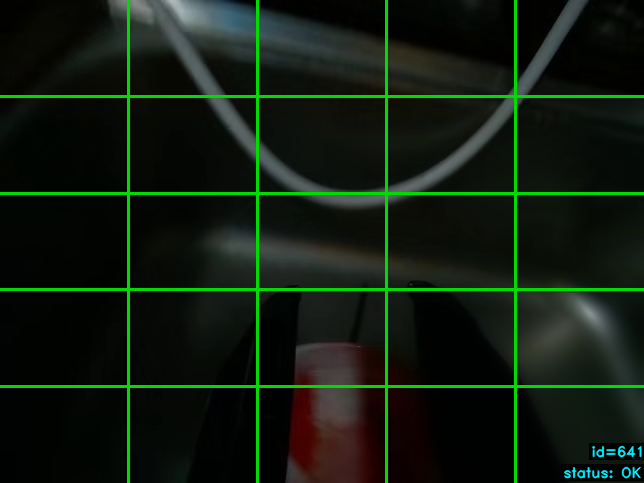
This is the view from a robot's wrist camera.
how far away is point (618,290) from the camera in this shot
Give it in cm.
36.8 cm.
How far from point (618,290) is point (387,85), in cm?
28.8 cm.
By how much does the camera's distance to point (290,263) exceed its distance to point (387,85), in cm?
9.1 cm.
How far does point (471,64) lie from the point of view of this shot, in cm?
28.1 cm.
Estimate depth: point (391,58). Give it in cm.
27.3 cm.
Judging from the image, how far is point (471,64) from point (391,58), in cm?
5.8 cm.
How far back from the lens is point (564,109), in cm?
28.5 cm.
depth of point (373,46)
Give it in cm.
27.0 cm.
